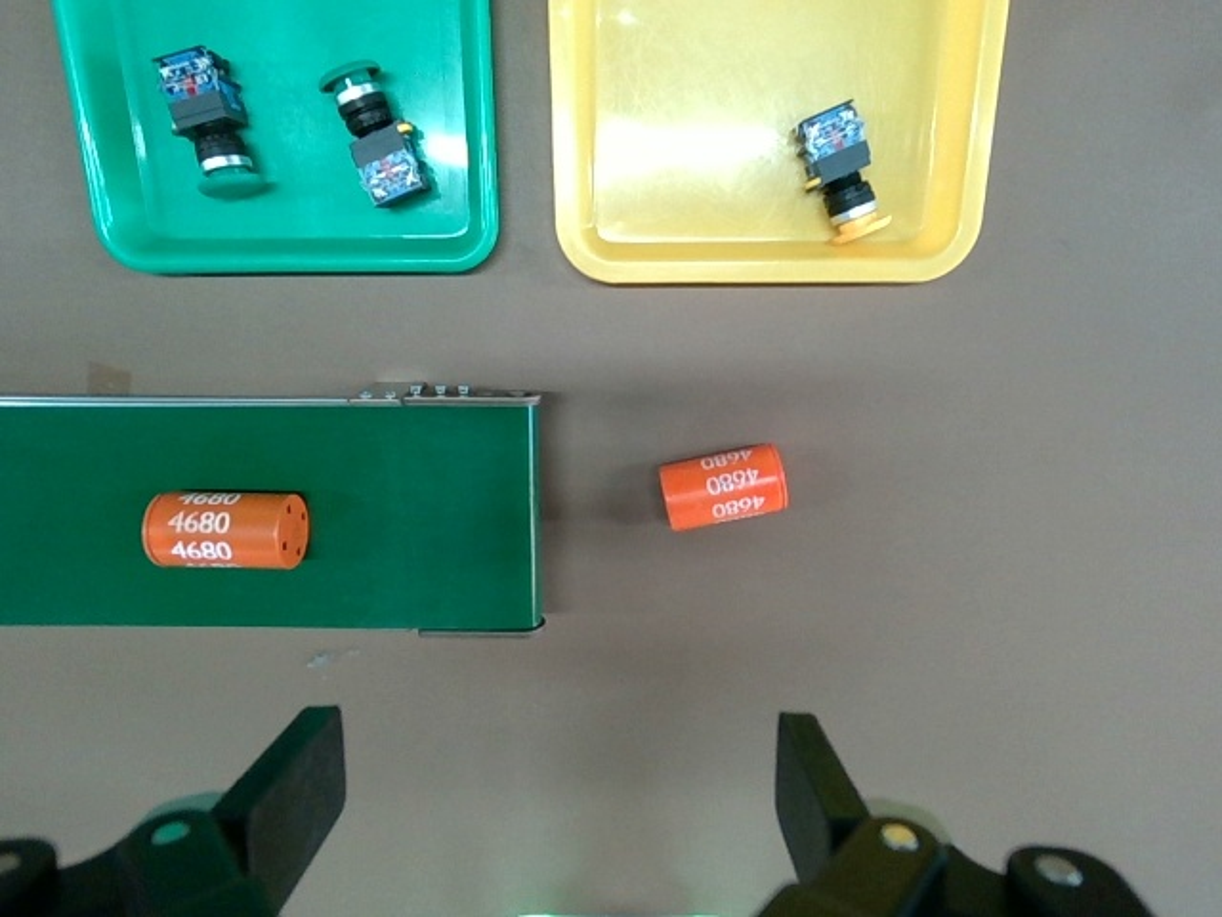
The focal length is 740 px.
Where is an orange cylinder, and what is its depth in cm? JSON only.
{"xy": [224, 528], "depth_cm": 44.0}
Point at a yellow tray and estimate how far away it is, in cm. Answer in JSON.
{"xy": [726, 258], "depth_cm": 47.0}
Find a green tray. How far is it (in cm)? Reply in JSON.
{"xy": [289, 253], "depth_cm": 47.0}
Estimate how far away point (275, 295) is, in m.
0.496
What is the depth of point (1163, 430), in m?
0.523
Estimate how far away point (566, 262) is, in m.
0.490
